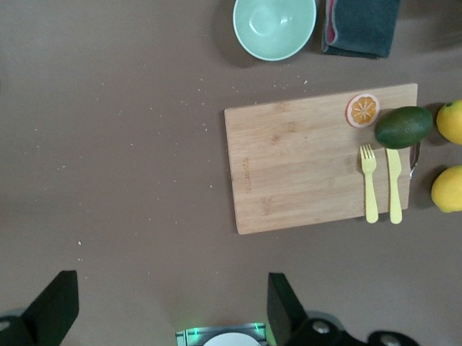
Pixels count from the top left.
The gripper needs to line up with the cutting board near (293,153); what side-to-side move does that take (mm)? Right 184 millimeters
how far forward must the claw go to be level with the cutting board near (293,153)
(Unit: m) Approx. 0.404 meters
